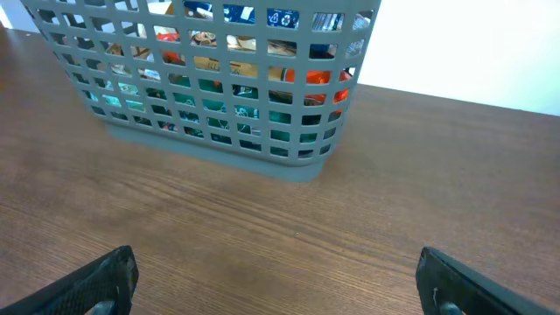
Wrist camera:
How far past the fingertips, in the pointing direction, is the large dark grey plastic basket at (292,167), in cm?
Approx. 23.2 centimeters.
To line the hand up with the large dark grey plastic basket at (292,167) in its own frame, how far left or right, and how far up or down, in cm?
Right by 1.7 centimeters, then down by 8.1 centimeters.
